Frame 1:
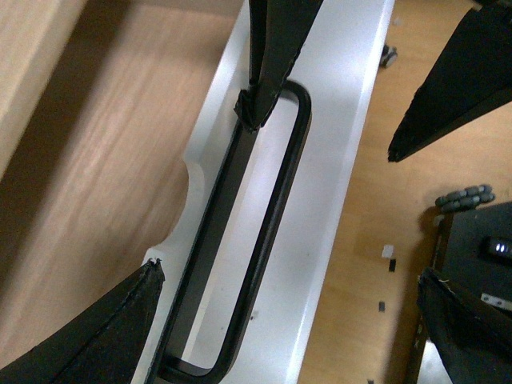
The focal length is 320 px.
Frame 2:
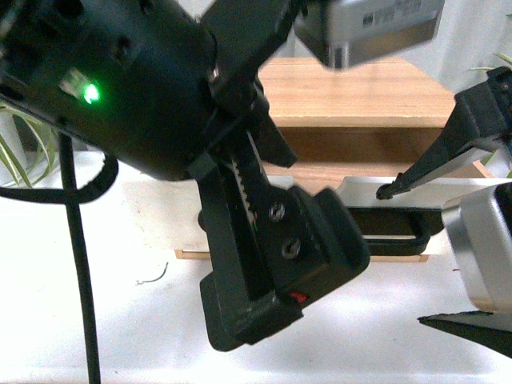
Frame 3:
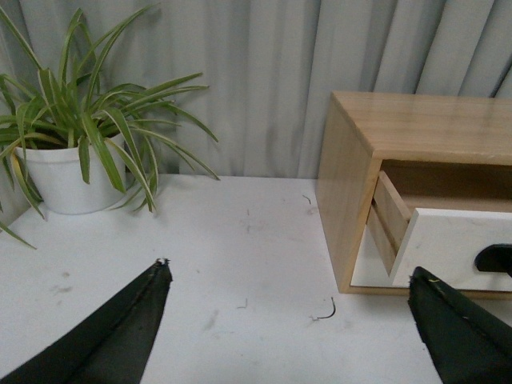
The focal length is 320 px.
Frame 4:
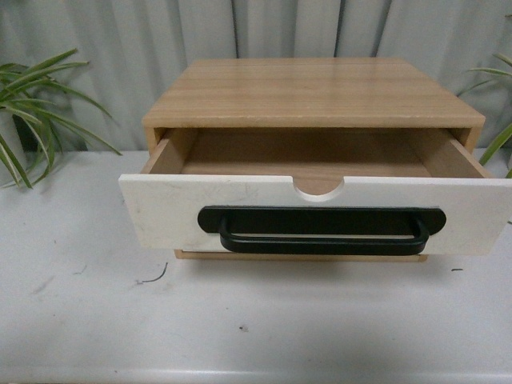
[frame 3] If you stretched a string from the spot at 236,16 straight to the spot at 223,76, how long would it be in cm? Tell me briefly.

It's about 10.0cm.

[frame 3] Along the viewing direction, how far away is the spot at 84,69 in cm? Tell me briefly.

56.5cm or so.

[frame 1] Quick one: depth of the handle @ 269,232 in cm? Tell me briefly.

Roughly 15.5cm.

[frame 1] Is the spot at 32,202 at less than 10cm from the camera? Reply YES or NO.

NO

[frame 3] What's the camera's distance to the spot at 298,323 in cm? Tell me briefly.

About 39.0cm.

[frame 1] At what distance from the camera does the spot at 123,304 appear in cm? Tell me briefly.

Depth: 7.7cm.

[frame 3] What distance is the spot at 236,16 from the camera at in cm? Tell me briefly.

Depth: 53.5cm.

